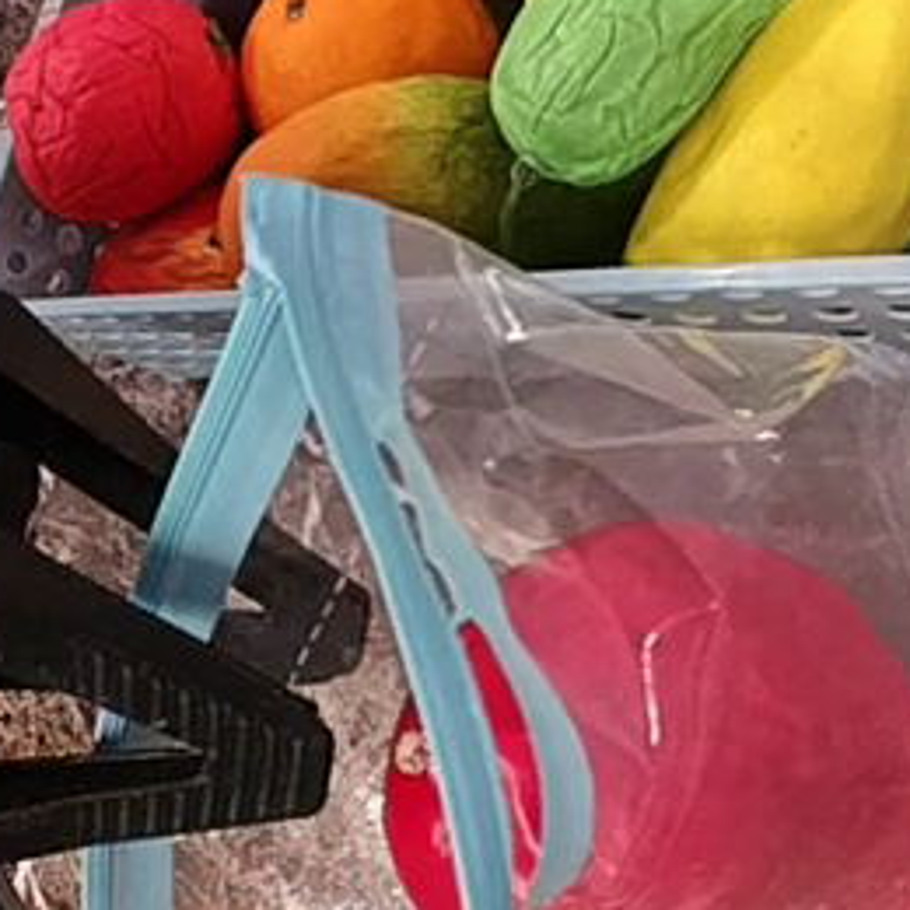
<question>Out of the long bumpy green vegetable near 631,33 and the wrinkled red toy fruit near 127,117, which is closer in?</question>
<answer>long bumpy green vegetable</answer>
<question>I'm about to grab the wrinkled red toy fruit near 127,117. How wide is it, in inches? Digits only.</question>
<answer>2.5</answer>
